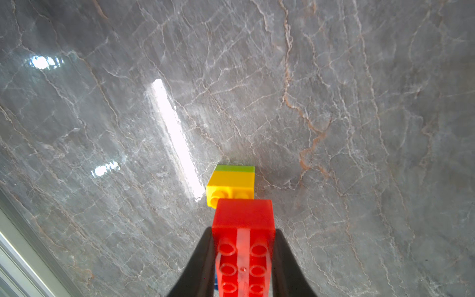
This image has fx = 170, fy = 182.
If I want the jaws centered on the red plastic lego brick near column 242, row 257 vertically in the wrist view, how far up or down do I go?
Down 0.2 cm.
